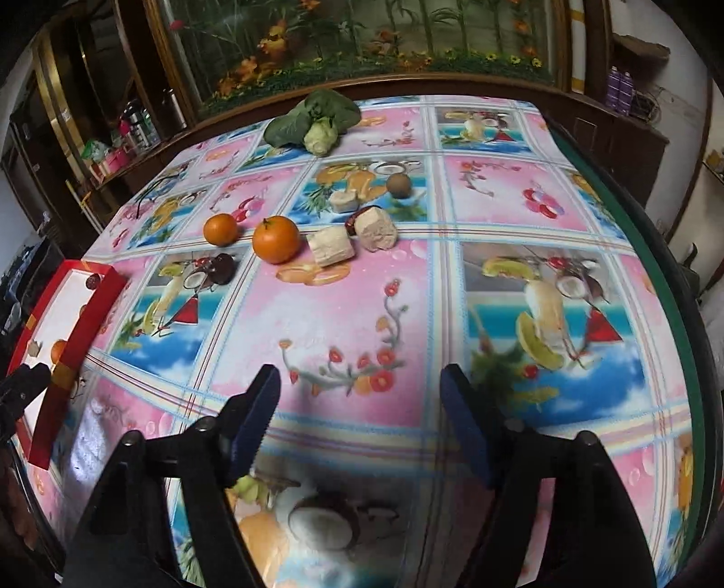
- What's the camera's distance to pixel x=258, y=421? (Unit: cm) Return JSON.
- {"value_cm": 8.6}
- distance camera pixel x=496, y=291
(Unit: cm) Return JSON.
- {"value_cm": 15.5}
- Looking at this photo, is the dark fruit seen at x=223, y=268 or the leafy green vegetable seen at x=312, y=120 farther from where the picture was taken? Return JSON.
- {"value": "leafy green vegetable"}
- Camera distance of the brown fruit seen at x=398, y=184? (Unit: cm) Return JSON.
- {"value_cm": 21.7}
